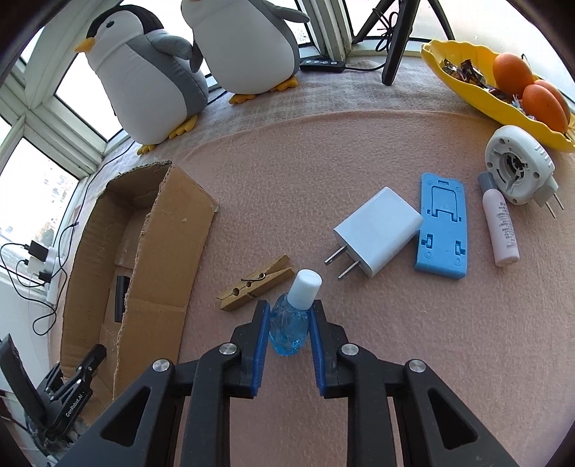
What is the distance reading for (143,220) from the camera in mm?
225

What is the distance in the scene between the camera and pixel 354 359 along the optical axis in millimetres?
71

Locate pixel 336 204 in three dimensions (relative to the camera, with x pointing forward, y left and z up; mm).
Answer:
(158, -35, 33)

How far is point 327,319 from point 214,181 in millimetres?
170

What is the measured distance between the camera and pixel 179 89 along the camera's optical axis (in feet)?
0.765

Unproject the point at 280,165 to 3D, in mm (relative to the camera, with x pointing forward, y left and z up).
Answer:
(189, 7, 75)

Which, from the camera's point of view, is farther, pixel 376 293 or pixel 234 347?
pixel 376 293

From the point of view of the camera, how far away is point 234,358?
0.238ft

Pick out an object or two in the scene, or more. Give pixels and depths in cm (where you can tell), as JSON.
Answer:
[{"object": "blue stand", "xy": [444, 226], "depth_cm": 12.0}, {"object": "pink tube", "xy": [500, 230]}, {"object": "pink cloth", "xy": [359, 151], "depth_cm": 16.9}, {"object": "wooden peg", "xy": [257, 282], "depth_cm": 14.4}, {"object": "small blue bottle", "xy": [289, 323], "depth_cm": 10.8}, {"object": "yellow fruit tray", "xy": [463, 86]}]

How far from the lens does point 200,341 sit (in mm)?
154

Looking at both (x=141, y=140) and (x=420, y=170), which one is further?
(x=141, y=140)

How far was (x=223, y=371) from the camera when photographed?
0.065 meters

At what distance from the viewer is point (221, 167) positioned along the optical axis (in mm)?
215

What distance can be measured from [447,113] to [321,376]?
256 mm

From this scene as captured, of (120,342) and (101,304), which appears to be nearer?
(120,342)

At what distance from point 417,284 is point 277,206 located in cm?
11.8

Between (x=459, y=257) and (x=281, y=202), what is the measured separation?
0.136 m

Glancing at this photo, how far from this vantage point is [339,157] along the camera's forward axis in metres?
0.172
